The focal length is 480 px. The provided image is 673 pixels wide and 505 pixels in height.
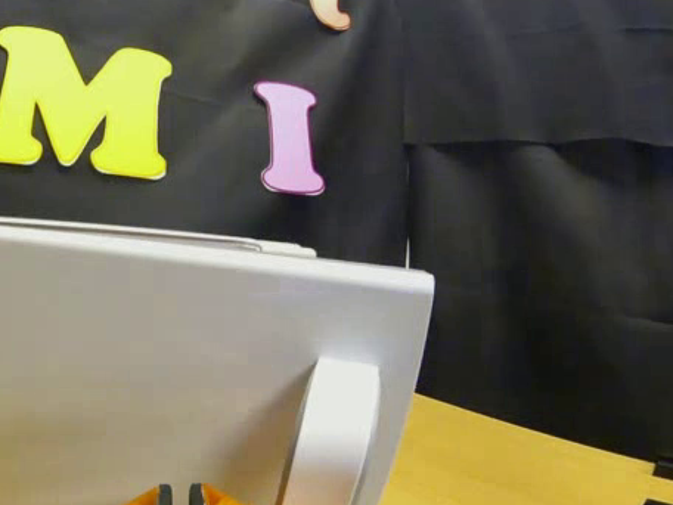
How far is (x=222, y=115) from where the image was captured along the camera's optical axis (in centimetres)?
85.9

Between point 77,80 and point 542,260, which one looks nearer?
point 77,80

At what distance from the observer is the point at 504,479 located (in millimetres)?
481

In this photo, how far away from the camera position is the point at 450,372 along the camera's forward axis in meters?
1.18

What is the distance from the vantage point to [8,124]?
56.5 cm

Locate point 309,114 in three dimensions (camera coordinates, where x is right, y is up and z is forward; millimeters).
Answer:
(-46, 344, 1006)

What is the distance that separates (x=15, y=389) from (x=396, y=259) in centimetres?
112.4

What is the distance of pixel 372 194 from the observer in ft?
3.83

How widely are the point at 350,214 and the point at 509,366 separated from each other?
23.80 inches

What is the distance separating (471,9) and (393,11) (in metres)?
0.25

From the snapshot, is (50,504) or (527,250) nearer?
(50,504)

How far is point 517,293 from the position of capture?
1151 millimetres

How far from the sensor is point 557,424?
1069 millimetres

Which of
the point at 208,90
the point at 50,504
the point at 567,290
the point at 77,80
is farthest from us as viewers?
the point at 567,290

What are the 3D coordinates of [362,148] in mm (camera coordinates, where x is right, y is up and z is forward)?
(73, 286, 1136)

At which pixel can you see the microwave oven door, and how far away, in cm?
(83, 371), 14.9 cm

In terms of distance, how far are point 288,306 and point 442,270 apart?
1.06 meters

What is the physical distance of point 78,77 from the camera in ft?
2.15
